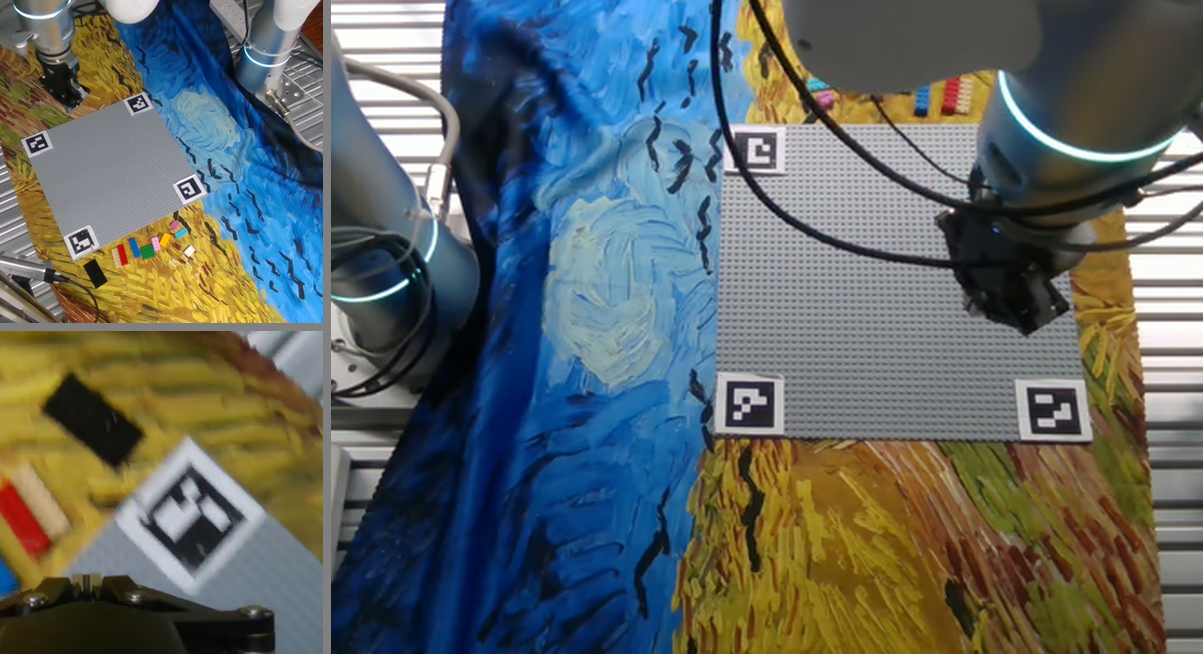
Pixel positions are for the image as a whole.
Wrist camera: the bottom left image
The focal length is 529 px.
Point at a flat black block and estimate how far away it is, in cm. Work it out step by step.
Location: (92, 418)
Opposite edges: (55, 389), (132, 451)
Size in the image = sqrt((132 - 55)**2 + (451 - 389)**2) = 99 px
Real size ~ 6.3 cm
Depth = focal length * real size / size in the image = 529 * 6.3 / 99 = 33.7 cm
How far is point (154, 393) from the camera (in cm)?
33.7
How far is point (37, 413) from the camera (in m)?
0.34
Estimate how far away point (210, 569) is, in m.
0.33
